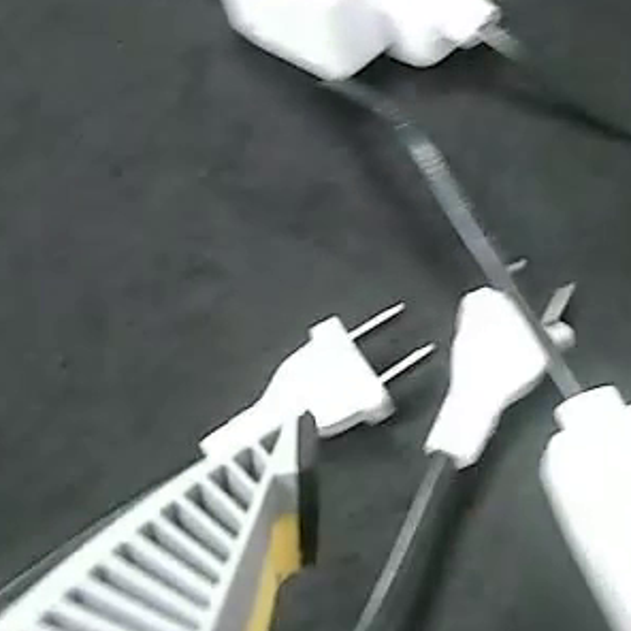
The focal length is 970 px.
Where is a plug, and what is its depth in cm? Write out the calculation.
Position in the image: (327, 380)
Edges: (285, 360), (353, 426)
Size in the image = sqrt((353 - 285)**2 + (426 - 360)**2) = 95 px
Actual size ~ 2.1 cm
Distance from the camera = focal length * actual size / size in the image = 970 * 2.1 / 95 = 21.4 cm
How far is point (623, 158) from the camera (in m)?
0.249
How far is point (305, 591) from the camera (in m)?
0.195
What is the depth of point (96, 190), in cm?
25.5
